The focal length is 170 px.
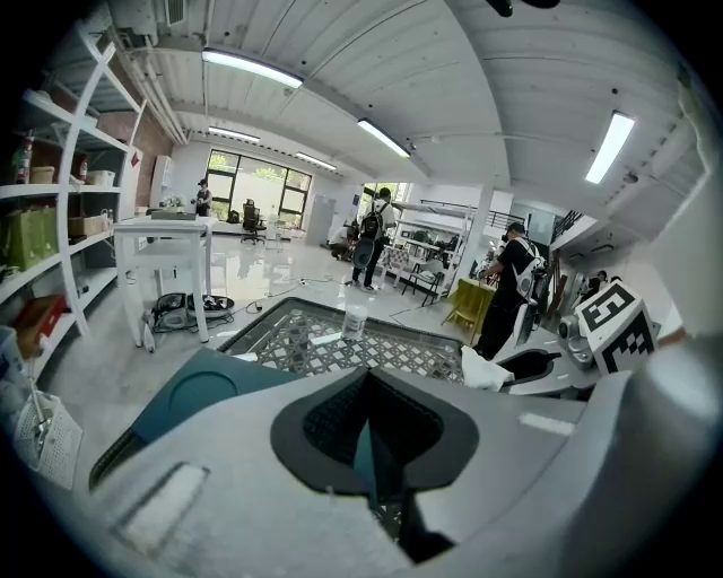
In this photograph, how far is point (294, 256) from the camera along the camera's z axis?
3731 mm

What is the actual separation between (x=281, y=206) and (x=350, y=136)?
114.38 inches

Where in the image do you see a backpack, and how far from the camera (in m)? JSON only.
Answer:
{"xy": [369, 231], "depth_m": 2.505}

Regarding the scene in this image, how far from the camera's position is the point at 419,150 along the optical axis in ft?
9.35

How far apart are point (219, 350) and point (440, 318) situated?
8.475 feet

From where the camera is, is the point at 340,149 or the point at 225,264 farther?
the point at 340,149

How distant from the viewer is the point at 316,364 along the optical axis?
32.3 cm

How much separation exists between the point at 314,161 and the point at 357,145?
53.44 inches

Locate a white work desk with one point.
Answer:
(170, 231)

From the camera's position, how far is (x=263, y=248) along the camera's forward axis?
12.432 feet

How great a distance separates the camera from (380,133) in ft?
6.90

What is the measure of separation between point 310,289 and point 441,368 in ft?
6.84

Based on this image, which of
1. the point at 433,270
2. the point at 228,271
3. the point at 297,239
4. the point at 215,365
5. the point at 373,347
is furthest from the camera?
the point at 297,239

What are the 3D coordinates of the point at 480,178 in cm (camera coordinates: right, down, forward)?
(250.1, -225.3, 285.9)

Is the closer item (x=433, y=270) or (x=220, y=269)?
(x=220, y=269)

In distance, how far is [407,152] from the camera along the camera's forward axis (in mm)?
2536

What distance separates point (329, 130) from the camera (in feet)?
8.94

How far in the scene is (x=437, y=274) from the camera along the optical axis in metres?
2.72

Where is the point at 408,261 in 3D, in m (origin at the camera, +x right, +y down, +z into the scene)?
(0.885, -0.454, 3.244)
